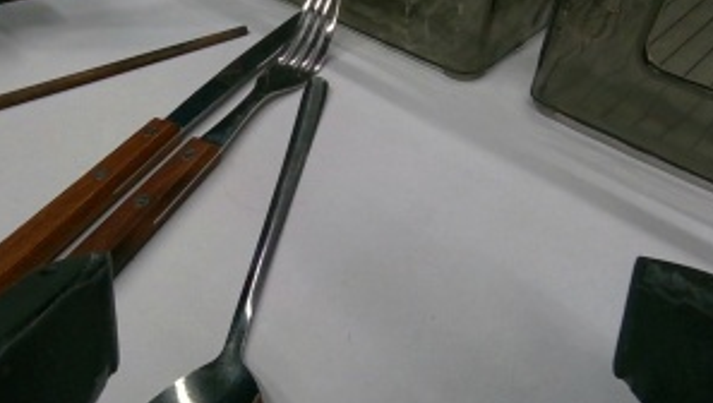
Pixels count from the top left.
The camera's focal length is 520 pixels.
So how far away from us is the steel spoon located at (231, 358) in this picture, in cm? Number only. 14.3
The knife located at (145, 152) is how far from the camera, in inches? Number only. 7.6
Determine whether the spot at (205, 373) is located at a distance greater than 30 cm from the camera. No.
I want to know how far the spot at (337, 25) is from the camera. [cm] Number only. 26.8
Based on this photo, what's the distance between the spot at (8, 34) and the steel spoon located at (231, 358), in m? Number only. 0.258
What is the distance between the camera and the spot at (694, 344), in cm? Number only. 7.4
